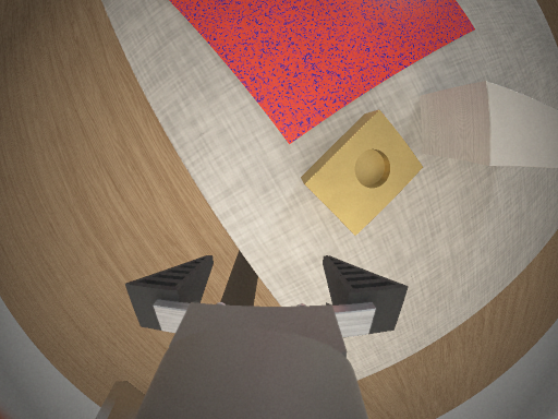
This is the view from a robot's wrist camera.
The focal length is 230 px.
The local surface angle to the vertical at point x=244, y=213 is 90°.
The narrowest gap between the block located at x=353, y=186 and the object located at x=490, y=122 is 2.7 cm.
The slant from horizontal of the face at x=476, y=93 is 90°.
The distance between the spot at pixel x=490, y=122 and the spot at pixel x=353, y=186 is 13.2 cm.
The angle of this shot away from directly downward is 17°.
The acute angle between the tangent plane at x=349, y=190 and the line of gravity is 90°.
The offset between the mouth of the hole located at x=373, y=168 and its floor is 1.3 cm.
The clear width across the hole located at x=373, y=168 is 3.5 cm.
